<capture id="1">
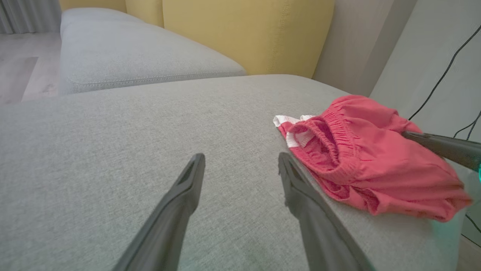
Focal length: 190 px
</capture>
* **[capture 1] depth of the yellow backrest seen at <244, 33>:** 72.2 centimetres
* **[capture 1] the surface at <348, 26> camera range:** 72.5 centimetres
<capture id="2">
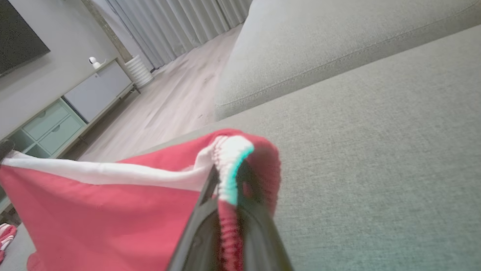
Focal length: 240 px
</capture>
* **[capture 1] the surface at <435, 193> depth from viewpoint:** 17.0 centimetres
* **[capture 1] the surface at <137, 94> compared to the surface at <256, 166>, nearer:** the surface at <256, 166>
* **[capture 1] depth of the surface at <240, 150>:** 19.9 centimetres
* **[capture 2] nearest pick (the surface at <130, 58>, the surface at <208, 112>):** the surface at <208, 112>
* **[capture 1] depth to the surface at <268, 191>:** 16.4 centimetres
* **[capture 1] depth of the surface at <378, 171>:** 16.2 centimetres
